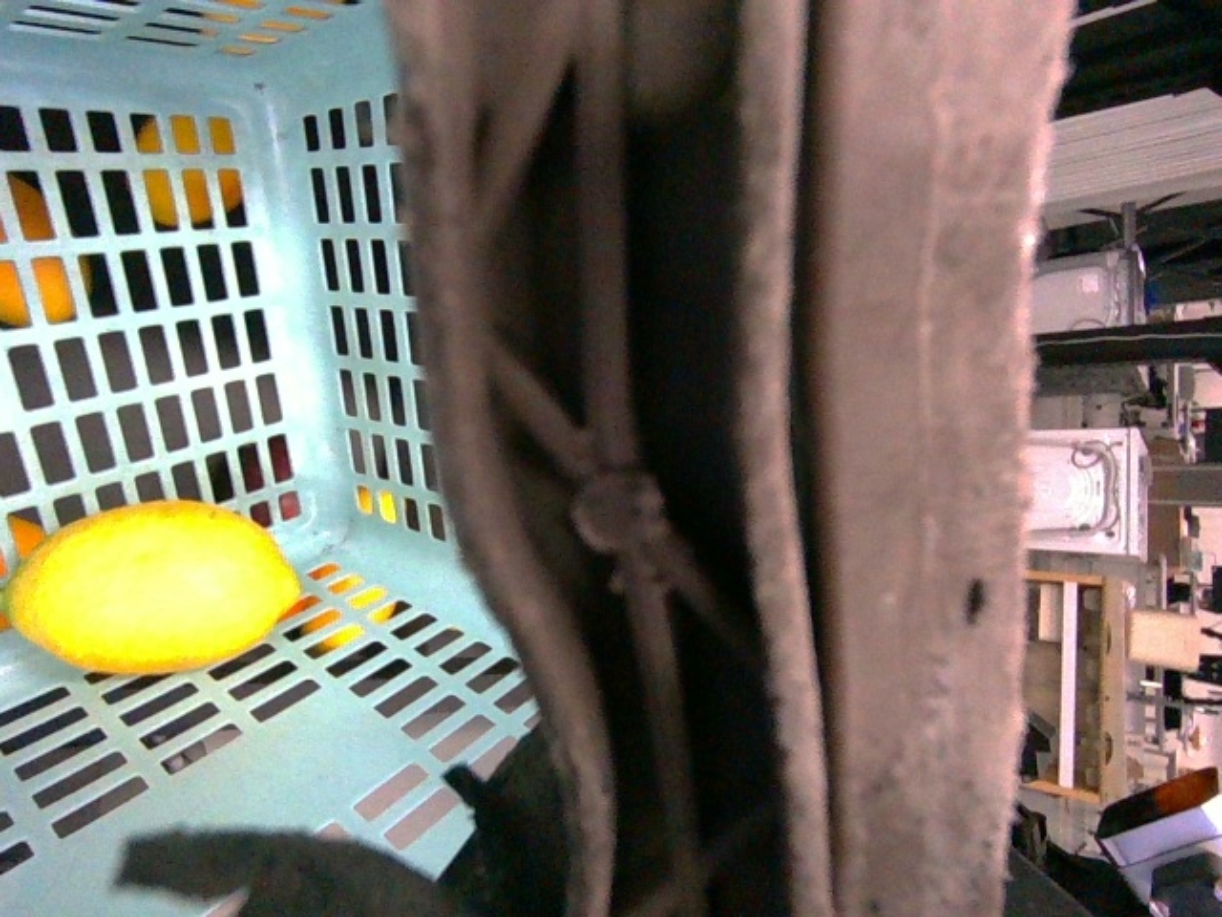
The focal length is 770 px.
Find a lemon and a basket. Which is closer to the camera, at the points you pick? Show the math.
Lemon: pixel (172, 583), depth ≈ 25.5 cm
Basket: pixel (214, 348), depth ≈ 30.3 cm
Comparison: 25.5 < 30.3
Closer: lemon
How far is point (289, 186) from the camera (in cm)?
30.6
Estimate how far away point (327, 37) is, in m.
0.26
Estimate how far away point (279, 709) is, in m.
0.27
